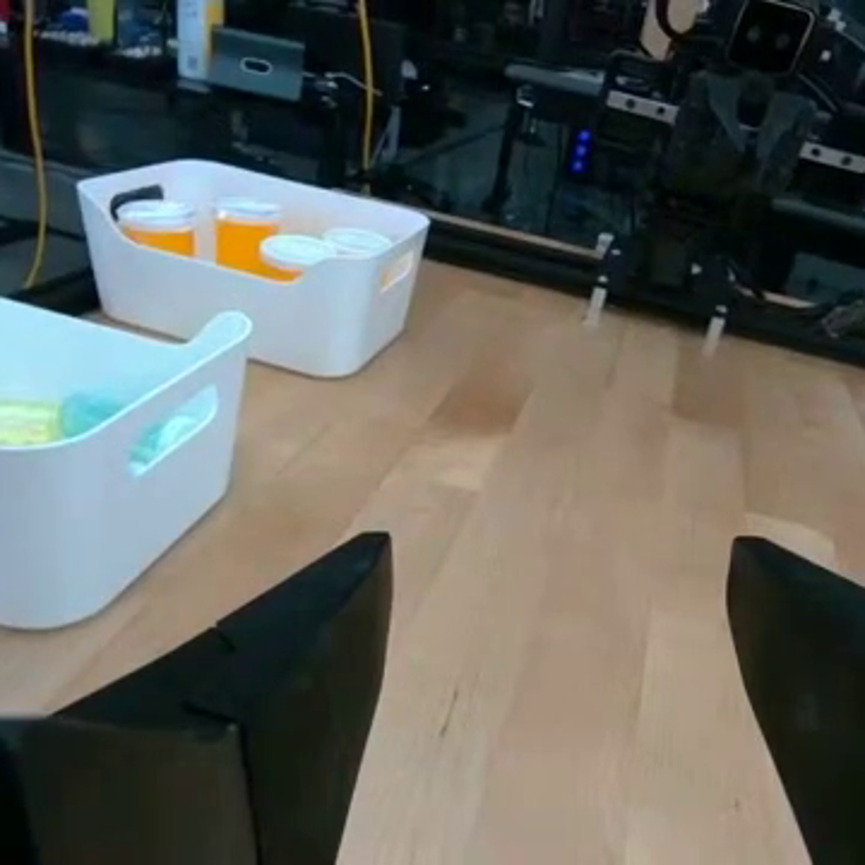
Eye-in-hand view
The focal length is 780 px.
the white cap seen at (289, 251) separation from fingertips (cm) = 39.9
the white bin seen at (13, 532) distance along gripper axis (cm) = 13.1
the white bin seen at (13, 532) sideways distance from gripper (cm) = 16.8 left
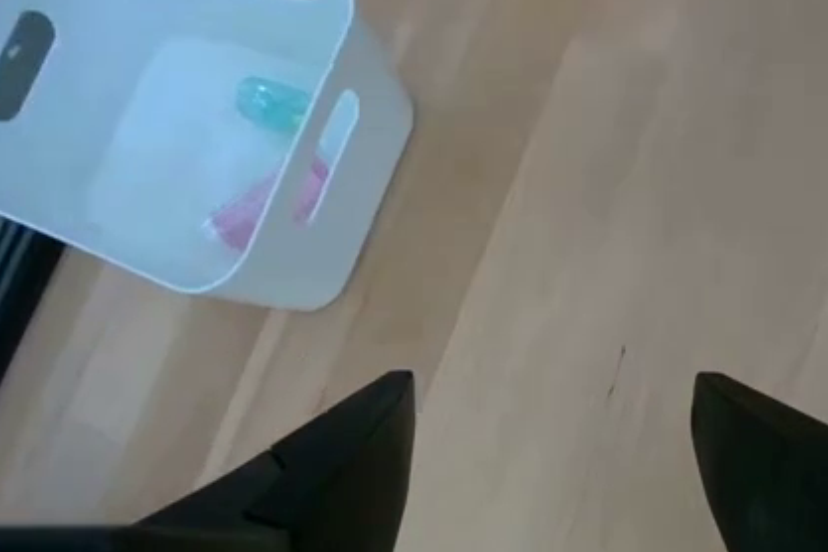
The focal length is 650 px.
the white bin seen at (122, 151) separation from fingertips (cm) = 34.0
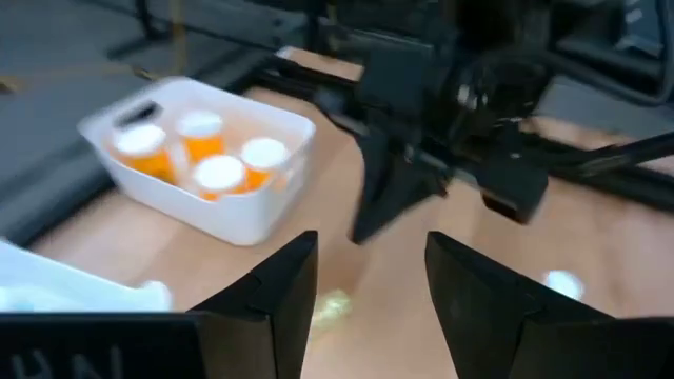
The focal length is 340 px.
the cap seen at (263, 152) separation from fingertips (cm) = 25.1
